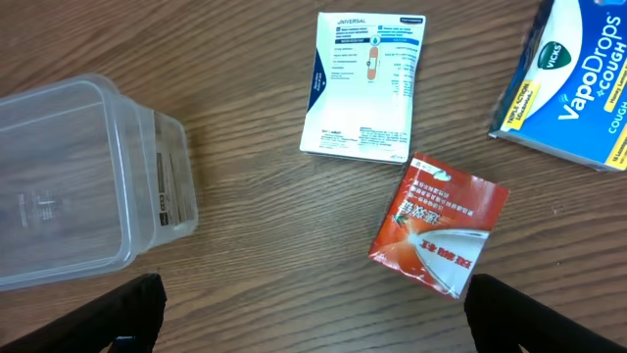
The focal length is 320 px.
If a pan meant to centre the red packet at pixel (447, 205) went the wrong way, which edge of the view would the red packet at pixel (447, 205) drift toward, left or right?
right
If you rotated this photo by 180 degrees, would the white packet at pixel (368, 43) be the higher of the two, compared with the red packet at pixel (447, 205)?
no
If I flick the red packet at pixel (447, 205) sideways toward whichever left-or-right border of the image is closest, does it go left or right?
right
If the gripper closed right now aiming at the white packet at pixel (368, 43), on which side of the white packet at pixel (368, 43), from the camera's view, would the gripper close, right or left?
left
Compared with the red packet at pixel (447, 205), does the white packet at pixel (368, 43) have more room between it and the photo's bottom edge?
yes
